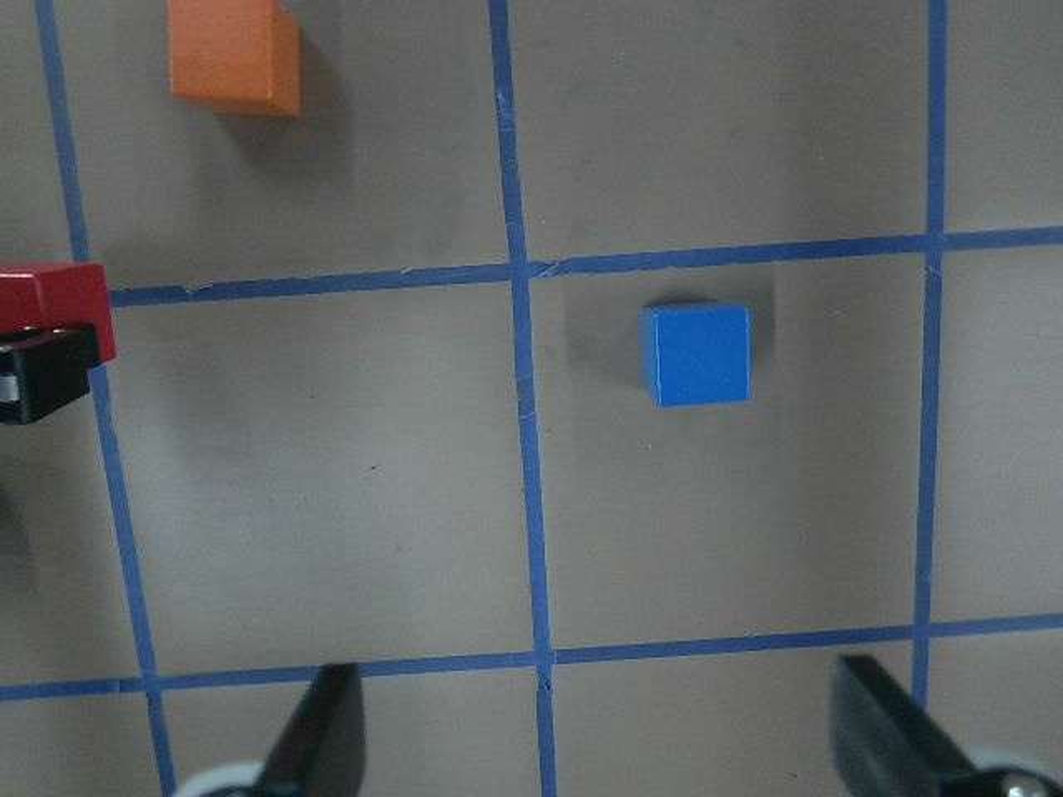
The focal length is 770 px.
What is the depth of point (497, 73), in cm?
41.8
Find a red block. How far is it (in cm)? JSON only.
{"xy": [42, 294], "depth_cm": 34.0}
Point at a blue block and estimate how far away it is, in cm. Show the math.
Pixel: (695, 344)
Opposite edges: (694, 305), (698, 404)
Size in pixels = sqrt((698 - 694)**2 + (404 - 305)**2) = 99 px
True size ~ 5.2 cm
Depth = focal length * true size / size in pixels = 770 * 5.2 / 99 = 40.4 cm
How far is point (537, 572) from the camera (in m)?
0.470
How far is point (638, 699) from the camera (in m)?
0.486
